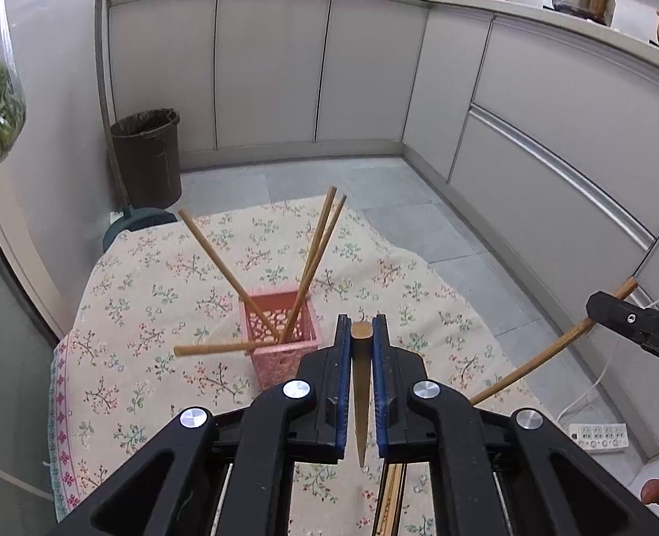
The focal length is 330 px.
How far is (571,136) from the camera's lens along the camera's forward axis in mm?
597

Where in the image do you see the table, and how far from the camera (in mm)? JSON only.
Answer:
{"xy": [149, 291], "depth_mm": 456}

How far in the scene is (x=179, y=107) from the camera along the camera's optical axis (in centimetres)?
102.3

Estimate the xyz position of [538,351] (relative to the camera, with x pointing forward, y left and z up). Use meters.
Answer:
(0.732, -0.547, -0.233)

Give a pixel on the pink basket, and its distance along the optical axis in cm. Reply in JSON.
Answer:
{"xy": [283, 351], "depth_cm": 30.8}

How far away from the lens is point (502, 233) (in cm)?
91.8

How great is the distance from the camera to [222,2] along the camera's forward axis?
799 mm

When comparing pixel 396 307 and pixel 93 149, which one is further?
pixel 93 149

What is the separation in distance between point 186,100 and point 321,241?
1.027 meters

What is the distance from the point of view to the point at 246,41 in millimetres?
927

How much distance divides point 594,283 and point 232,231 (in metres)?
0.814

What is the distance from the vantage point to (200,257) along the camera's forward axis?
51.1cm

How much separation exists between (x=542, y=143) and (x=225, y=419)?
91.9 cm

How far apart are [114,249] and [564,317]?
3.527ft

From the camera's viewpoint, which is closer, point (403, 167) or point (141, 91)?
point (141, 91)

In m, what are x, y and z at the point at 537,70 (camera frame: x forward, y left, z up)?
(0.626, -0.538, 0.517)

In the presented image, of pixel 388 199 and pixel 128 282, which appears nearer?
pixel 128 282

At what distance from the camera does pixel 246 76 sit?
102.3 centimetres

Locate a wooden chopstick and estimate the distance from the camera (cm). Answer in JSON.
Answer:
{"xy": [360, 395], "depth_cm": 13.0}

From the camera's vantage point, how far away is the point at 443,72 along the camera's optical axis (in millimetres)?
1008
